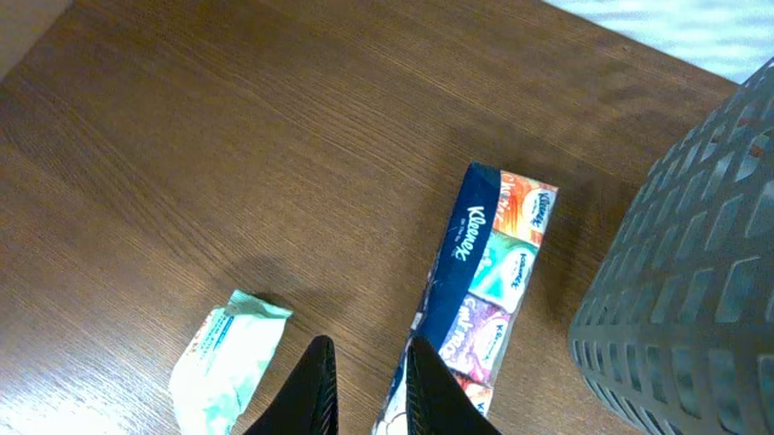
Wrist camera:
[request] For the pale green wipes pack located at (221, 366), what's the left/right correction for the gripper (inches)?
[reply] 5.0 inches left, approximately.
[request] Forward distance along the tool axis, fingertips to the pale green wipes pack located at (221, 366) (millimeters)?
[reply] Approx. 148 millimeters.
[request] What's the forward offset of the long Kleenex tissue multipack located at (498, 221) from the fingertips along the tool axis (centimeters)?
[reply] Roughly 19.9 centimeters ahead of the tips.
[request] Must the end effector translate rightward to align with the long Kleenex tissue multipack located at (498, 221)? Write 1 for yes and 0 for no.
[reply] 1
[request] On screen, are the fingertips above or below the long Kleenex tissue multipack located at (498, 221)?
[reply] The fingertips appear below the long Kleenex tissue multipack located at (498, 221) in the image.
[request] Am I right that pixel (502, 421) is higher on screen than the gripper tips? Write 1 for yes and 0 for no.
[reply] 0.
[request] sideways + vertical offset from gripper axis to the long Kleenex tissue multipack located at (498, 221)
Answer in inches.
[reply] Shift 3.4 inches right and 2.5 inches down.
